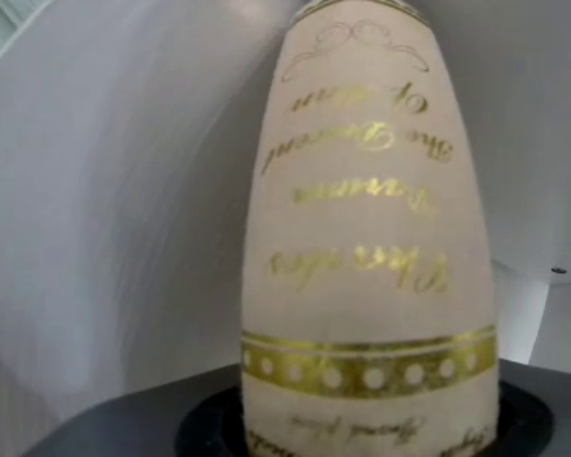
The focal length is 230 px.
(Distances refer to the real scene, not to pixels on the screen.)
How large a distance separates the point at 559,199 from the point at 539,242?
0.177ft

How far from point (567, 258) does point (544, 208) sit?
0.224ft

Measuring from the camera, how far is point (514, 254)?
5.06 inches

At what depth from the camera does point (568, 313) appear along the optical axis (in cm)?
9.3

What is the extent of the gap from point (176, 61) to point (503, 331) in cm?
32.1

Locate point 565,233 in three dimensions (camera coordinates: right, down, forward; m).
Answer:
(0.165, 0.000, 0.071)

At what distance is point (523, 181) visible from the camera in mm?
75

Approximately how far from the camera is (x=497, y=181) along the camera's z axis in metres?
0.088

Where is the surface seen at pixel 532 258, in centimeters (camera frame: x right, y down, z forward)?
(19.6, 2.3, 11.5)

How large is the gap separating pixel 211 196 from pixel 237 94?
4.8cm

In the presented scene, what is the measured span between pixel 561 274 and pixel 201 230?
27.1 centimetres

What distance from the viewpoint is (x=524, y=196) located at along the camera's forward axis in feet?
0.263

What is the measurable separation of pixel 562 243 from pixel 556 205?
4.4cm

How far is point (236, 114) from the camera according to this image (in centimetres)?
10.4

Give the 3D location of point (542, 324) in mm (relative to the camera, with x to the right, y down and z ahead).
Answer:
(247, 97, 121)

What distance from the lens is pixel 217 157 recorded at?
108 millimetres

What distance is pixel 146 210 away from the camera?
4.25 inches

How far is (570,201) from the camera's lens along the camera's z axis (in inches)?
2.28
